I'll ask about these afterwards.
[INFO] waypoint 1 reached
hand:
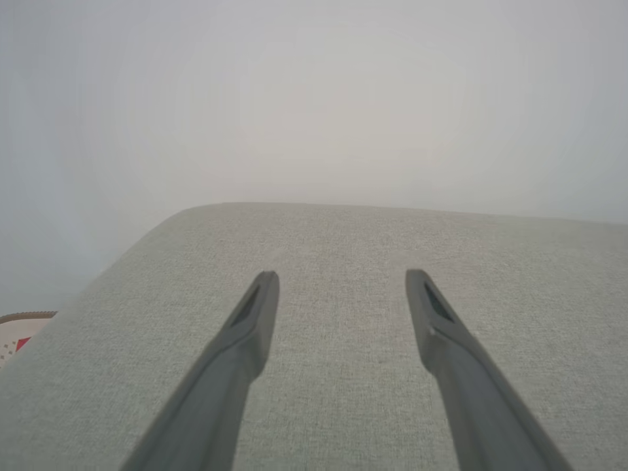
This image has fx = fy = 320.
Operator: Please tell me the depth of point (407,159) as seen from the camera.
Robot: I'd estimate 64.2 centimetres.
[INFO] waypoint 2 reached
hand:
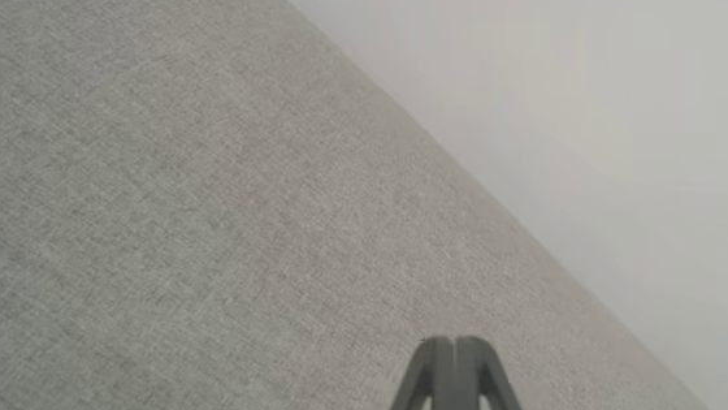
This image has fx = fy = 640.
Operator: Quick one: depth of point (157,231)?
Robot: Its depth is about 23.4 centimetres.
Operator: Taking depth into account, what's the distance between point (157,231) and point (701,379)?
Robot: My estimate is 70.0 centimetres.
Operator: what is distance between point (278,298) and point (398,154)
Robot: About 17.4 centimetres apart.
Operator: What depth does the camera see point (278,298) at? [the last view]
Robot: It's about 24.5 centimetres away.
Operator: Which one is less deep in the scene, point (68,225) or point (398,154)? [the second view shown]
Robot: Point (68,225) is closer to the camera.
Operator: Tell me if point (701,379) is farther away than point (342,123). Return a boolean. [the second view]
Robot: true
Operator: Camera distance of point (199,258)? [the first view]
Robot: Around 38.4 centimetres.
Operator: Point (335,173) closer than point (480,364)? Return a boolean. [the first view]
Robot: false
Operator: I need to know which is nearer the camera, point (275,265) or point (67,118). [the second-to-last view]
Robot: Point (275,265), I think.
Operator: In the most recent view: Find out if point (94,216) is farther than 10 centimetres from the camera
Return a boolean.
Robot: true
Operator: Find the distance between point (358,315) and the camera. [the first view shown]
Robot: 28.0 centimetres, roughly.
